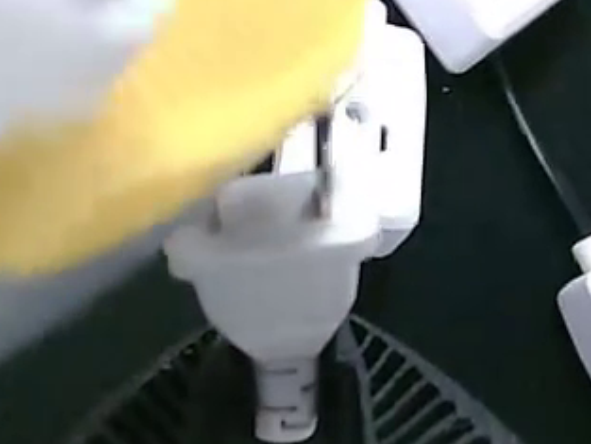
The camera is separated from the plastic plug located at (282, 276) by 10.7 centimetres.
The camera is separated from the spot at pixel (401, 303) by 18.4 centimetres.
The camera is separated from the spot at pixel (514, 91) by 20.5 centimetres.
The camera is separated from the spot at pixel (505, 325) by 18.8 centimetres.
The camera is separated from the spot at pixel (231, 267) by 10.6 centimetres.
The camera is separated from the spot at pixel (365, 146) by 17.0 centimetres.
